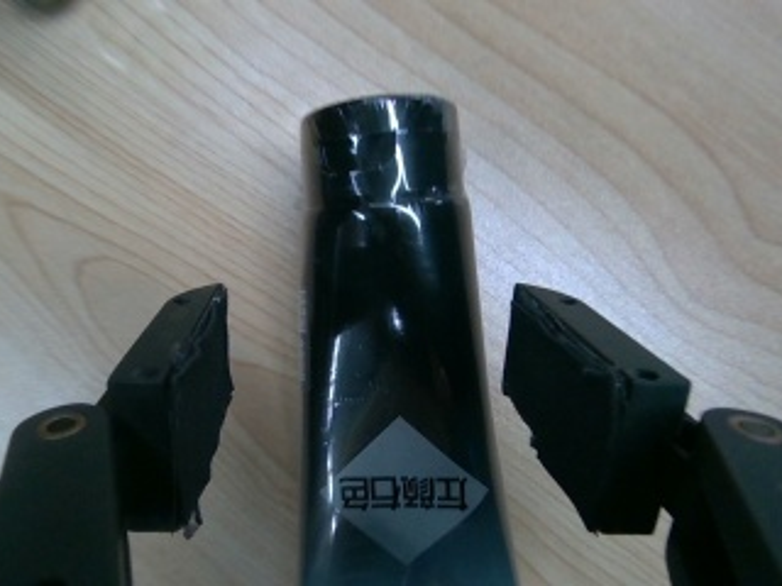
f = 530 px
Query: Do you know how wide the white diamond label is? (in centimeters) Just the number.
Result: 2.3
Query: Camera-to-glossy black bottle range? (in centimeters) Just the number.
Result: 10.4
